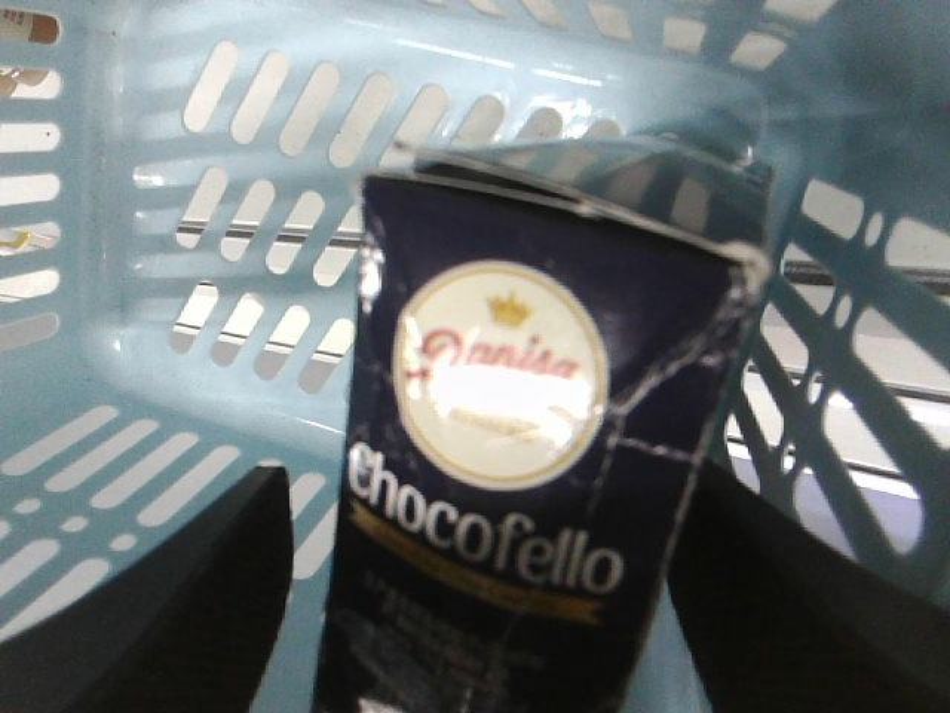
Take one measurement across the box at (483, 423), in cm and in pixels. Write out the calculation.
True size: about 4.1 cm
Opposite edges: (351, 411), (704, 444)
Apparent size = sqrt((704 - 351)^2 + (444 - 411)^2) = 355 px
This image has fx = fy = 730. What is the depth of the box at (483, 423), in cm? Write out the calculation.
Distance = focal length * true size / apparent size = 730 * 4.1 / 355 = 8.4 cm
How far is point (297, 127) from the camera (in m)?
0.247
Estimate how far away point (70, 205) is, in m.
0.261
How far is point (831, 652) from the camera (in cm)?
7.2
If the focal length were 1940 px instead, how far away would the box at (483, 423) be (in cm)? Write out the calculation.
Distance = focal length * true size / apparent size = 1940 * 4.1 / 355 = 22.4 cm
